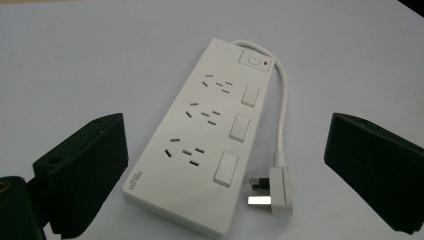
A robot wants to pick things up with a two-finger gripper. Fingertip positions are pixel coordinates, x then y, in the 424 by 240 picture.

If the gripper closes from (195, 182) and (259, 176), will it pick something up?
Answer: No

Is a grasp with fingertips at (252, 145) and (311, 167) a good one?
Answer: No

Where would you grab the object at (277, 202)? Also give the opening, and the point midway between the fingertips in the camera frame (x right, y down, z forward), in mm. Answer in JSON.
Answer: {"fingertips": [[240, 197], [297, 194]], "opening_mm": 53, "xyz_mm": [51, 66, 188]}

